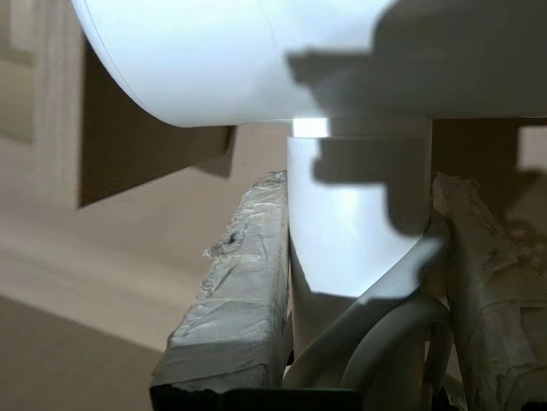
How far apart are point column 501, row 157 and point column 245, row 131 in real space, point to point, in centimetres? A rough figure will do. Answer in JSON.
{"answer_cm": 15}

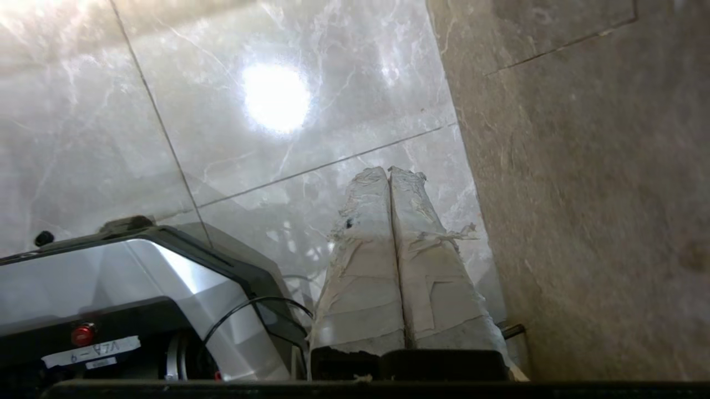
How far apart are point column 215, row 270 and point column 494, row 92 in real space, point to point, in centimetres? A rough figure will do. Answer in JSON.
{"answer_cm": 52}

